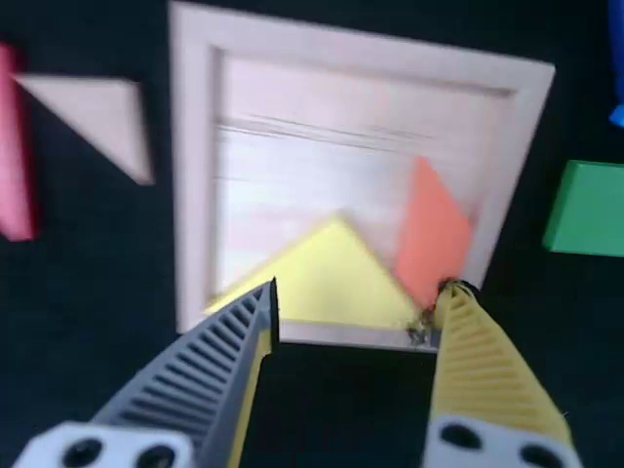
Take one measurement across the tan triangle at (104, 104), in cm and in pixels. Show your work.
Real size ≈ 2.5 cm
Edges: (79, 135), (125, 81)
Apparent size = √((125 - 79)² + (135 - 81)²) = 71 px
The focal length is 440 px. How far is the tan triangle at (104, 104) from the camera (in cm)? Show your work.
Distance from the camera = focal length × real size / apparent size = 440 × 2.5 / 71 = 15.5 cm
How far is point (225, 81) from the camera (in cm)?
14.2
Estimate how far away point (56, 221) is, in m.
0.164
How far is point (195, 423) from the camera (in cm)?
7.9
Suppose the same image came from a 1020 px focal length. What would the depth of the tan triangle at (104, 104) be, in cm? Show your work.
Distance from the camera = focal length × real size / apparent size = 1020 × 2.5 / 71 = 35.9 cm
